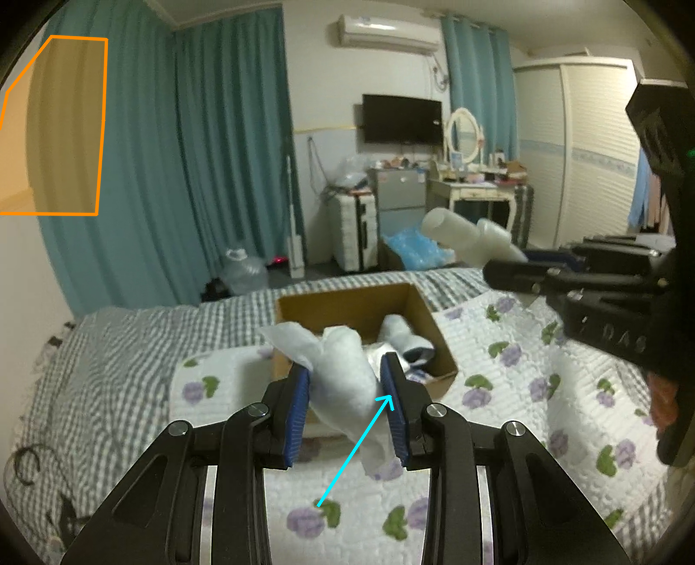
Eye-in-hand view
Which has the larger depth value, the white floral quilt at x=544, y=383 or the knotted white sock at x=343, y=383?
white floral quilt
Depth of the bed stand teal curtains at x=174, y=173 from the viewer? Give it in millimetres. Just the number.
1483
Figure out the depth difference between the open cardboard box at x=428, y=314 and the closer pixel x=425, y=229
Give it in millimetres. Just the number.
209
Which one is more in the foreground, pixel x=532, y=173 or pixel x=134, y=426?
pixel x=134, y=426
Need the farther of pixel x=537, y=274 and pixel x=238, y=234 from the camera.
pixel x=238, y=234
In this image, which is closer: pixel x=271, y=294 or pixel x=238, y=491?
pixel x=238, y=491
